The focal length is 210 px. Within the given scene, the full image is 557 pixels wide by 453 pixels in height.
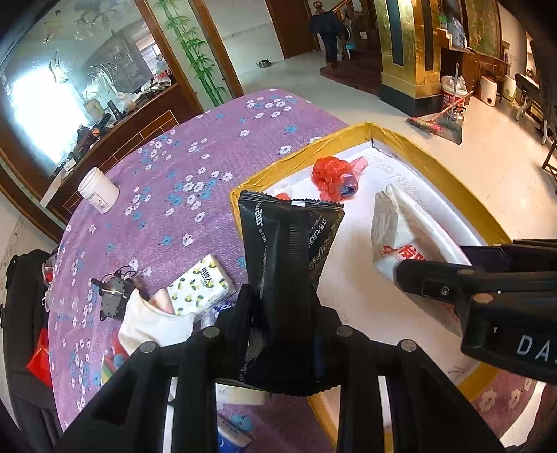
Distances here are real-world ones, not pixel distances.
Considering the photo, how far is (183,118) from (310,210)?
1.18 m

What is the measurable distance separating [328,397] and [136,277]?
0.31 metres

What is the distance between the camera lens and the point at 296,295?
0.301ft

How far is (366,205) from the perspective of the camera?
23.3 centimetres

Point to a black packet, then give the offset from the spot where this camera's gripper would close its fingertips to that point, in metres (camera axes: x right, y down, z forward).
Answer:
(289, 251), offset (0.006, -0.027, -0.026)

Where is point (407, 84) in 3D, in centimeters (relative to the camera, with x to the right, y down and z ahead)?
(114.2, -131.4, 127.2)

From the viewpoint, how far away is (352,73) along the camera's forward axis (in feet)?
6.68

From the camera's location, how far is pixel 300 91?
2.21 metres

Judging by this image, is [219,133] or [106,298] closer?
[106,298]

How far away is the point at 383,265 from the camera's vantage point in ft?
0.37

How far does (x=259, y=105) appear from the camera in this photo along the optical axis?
48.3 cm

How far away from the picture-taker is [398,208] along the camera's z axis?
0.314 ft

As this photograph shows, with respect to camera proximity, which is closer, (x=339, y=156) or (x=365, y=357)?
(x=365, y=357)

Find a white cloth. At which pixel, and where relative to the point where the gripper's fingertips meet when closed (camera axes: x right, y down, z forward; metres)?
(153,324), offset (-0.141, 0.068, 0.069)

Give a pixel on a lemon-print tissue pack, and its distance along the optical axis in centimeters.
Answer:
(200,282), 22.0 centimeters

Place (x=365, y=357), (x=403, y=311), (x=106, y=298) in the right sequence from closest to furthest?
1. (x=365, y=357)
2. (x=403, y=311)
3. (x=106, y=298)

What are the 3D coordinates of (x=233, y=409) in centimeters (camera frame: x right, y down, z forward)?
(-4.4, 17.6, 15.8)

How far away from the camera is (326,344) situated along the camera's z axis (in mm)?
75

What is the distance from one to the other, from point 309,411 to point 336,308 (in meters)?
0.10

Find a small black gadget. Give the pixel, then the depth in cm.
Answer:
[113, 296], 20.9 cm

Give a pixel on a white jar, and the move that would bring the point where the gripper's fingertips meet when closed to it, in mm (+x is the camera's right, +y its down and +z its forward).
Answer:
(98,190), offset (-455, -147, 263)

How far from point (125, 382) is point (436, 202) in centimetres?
30.2

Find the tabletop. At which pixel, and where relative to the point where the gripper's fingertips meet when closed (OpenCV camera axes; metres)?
[195,146], offset (-0.198, -0.245, 0.327)
